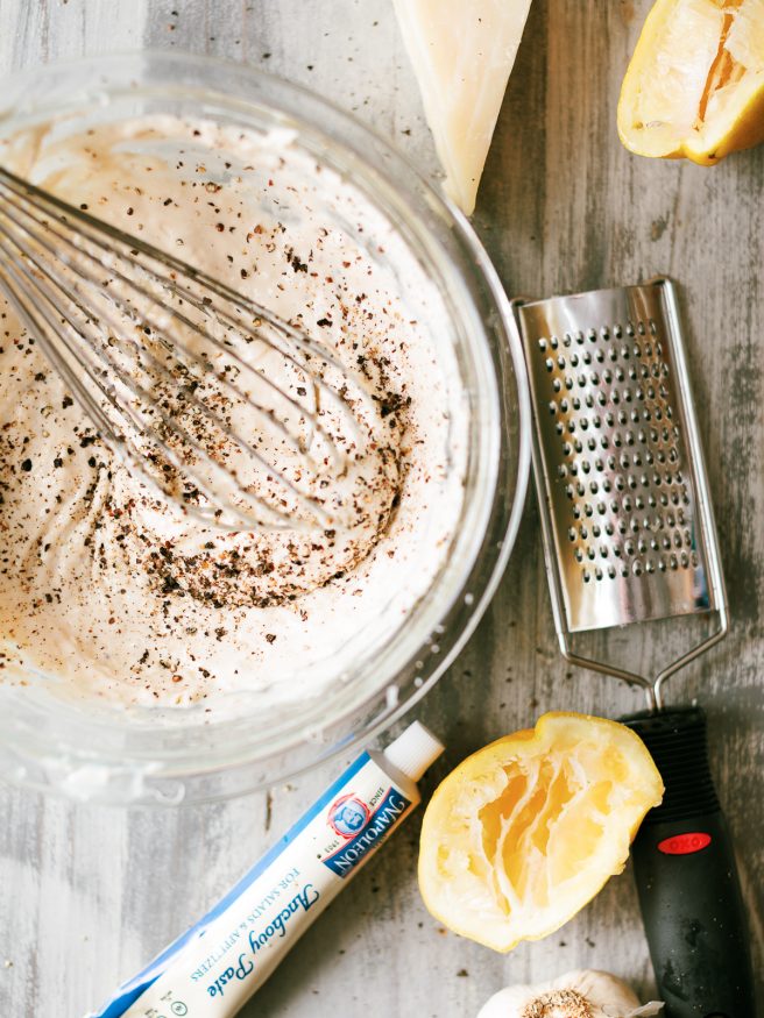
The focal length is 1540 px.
The camera's distance to the squeezed lemon half at <533, 827> comes out to 439 mm.
Measured in 3D, the distance from the stainless steel grater at <621, 467> to the squeezed lemon half at <533, 827> is 106 mm.
The point at <311, 325> lies at roughly 448 mm from the camera.
The distance from the camera to the white tube cap at <414, 750> is 440 mm.
